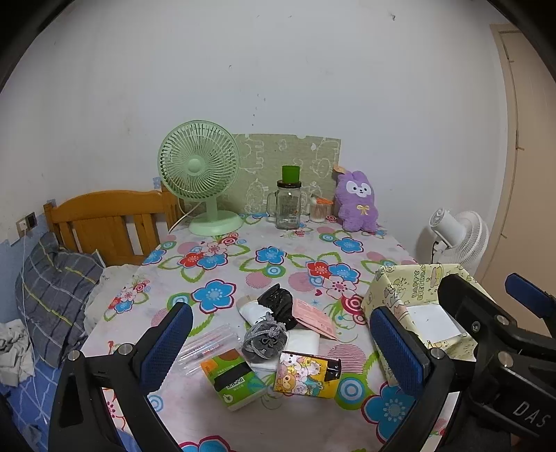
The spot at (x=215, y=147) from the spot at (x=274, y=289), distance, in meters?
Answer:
0.352 meters
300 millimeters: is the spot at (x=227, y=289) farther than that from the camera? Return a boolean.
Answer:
true
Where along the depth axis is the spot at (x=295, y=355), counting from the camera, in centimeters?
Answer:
22.4 centimeters
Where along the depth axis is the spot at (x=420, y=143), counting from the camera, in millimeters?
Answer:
655 millimeters
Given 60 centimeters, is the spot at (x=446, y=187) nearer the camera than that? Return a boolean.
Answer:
false
